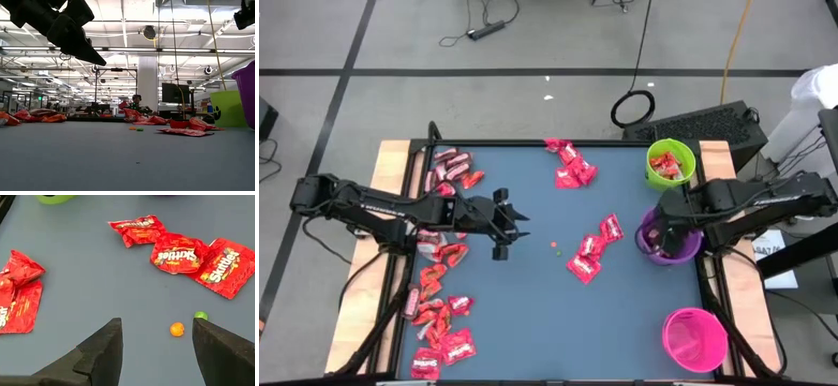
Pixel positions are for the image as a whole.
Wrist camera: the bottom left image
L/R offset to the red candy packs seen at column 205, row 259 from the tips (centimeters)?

8.1 right

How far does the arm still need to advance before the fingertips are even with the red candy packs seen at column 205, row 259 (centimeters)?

20.6

